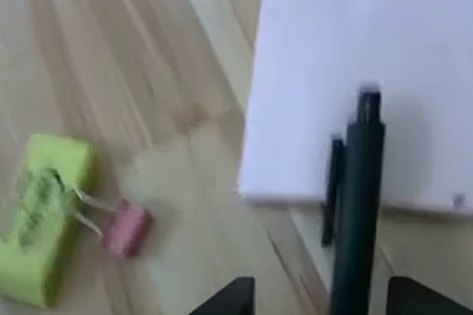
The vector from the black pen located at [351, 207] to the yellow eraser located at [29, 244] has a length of 9 cm.
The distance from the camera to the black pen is 12 cm.
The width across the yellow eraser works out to 2 cm.
